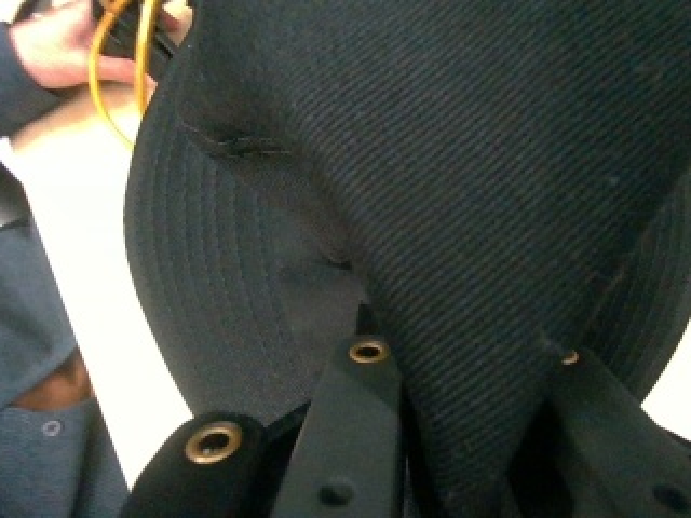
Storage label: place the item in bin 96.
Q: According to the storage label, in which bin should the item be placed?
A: Bin 96
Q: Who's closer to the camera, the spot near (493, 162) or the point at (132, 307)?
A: spot near (493, 162)
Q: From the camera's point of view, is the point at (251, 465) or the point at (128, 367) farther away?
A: point at (128, 367)
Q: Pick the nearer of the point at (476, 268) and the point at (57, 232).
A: point at (476, 268)
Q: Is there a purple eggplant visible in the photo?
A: No, there is no purple eggplant visible in the photo.
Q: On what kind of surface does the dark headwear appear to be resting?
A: A white tabletop
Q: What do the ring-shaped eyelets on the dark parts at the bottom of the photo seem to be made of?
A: They seem to be made of brass-coloured metal.
